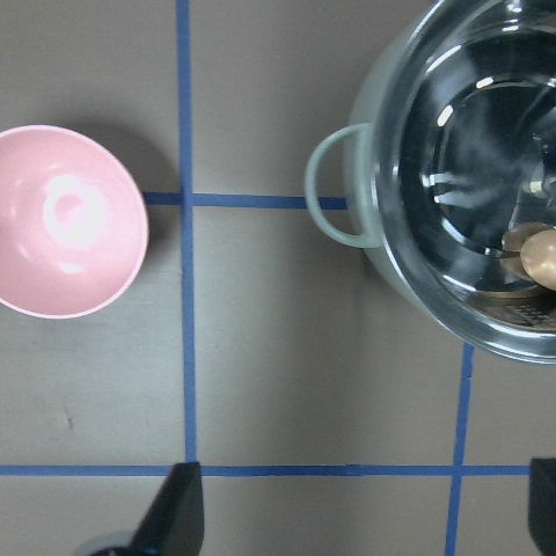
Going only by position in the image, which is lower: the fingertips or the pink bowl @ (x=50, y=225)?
the fingertips
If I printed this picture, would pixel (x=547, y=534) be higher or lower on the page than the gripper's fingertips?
lower
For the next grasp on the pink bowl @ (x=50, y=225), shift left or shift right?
left
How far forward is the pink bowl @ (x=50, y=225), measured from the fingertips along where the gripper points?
0.267 metres
